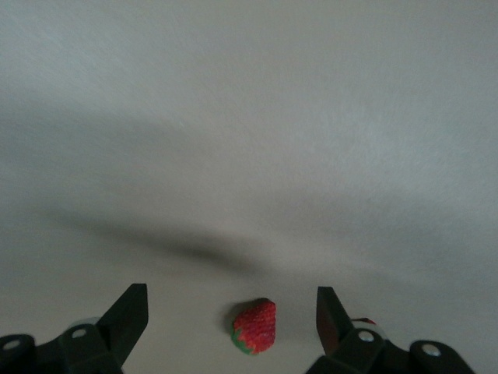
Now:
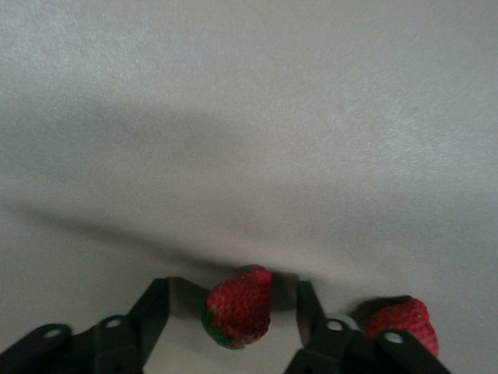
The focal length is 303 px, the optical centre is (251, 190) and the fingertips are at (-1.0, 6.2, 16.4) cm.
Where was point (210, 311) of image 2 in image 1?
[237, 330]
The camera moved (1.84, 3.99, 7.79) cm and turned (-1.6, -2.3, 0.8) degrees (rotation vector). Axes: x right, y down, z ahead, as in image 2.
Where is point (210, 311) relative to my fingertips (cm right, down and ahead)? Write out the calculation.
Match in image 1: (237, 330)
Lens distortion: small
With the camera's turn undone = (237, 330) rotated by (1.6, 2.3, -0.8) degrees = (251, 320)
Shift in x = 251 - 210 = 41 px
Pixels from centre = 251 - 251 = 0 px
Depth = (focal length × move right - pixels from centre × move ahead) / shift = (303 × 1.84 - 0 × 7.79) / 41 = (557.52 - 0) / 41 = 557.52 / 41 = 13.6 cm
Right of the camera = (x - centre x) × depth / focal length = (210 - 251) × 13.6 / 303 = -1.8 cm
Down from the camera = (y - centre y) × depth / focal length = (311 - 190) × 13.6 / 303 = 5.4 cm
From the fingertips = (right, down, depth) - fingertips = (-1.8, 5.4, 13.6) - (-1.0, 6.2, 16.4) = (-0.8, -0.8, -2.8) cm
Between the fingers? maybe
